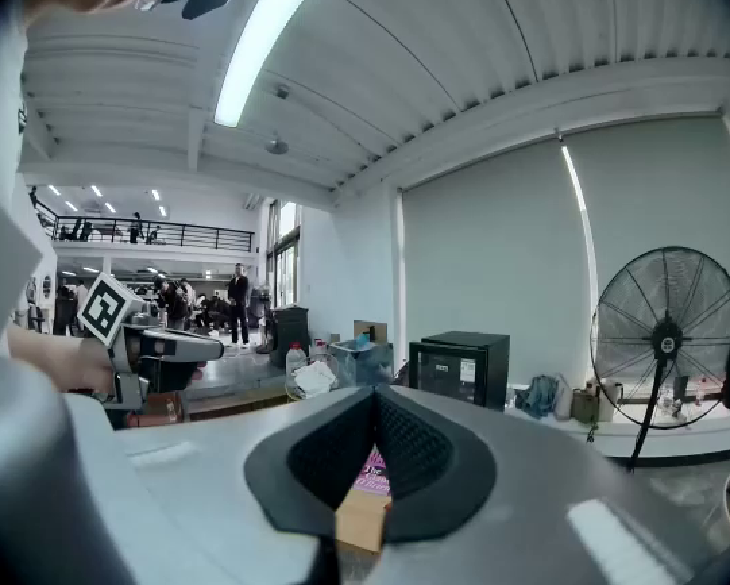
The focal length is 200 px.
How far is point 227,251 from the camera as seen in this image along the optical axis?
21.321ft

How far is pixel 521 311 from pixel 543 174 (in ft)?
3.754

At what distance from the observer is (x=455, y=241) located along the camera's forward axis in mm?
1815

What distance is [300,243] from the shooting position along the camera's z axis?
388.3 centimetres

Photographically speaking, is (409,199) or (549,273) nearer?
(549,273)

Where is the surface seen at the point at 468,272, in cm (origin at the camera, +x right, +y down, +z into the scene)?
(94.6, -18.2, 173.2)

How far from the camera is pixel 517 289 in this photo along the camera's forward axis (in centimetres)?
142.3

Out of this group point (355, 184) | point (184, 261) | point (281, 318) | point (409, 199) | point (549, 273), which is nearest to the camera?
point (549, 273)

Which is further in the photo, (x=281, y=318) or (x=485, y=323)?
(x=281, y=318)

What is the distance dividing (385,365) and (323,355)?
25.28 inches

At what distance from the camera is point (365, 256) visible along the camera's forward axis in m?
2.491

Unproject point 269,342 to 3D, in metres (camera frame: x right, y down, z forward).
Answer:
(-1.494, 0.781, 3.009)

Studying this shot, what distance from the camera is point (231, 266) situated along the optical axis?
21.536 feet

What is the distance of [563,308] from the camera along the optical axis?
116.1 cm

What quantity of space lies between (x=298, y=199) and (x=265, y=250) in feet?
15.463

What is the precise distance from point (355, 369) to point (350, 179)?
237.9 centimetres

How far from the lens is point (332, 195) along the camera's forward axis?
9.423 ft

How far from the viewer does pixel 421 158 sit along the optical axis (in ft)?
5.947

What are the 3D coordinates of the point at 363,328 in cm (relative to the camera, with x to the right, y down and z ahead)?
(-1.7, 42.4, 235.7)

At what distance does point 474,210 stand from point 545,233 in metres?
0.658

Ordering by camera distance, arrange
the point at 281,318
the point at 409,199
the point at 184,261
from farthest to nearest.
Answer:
the point at 184,261, the point at 281,318, the point at 409,199

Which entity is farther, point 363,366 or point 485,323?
point 363,366

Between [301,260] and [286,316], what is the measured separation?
4.436 feet
